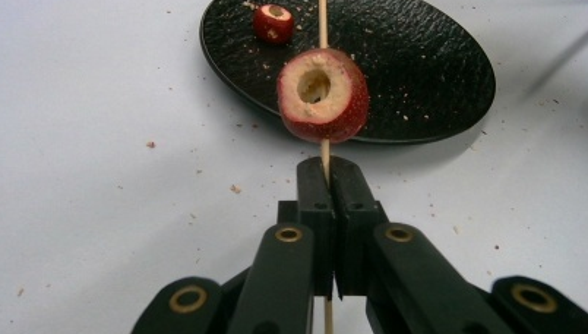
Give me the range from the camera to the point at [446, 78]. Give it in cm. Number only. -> 22.6
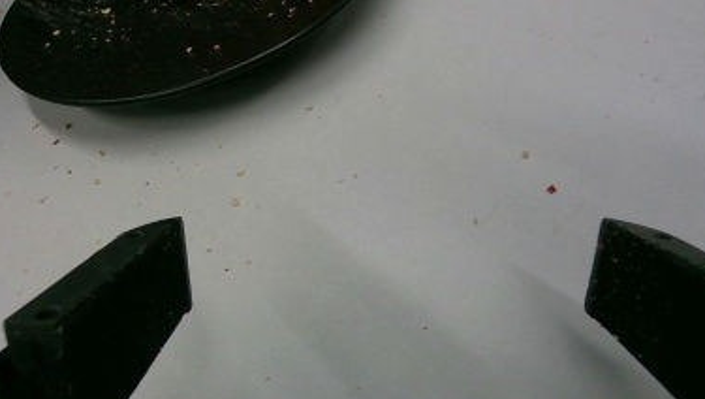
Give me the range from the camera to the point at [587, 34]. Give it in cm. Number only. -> 16.4
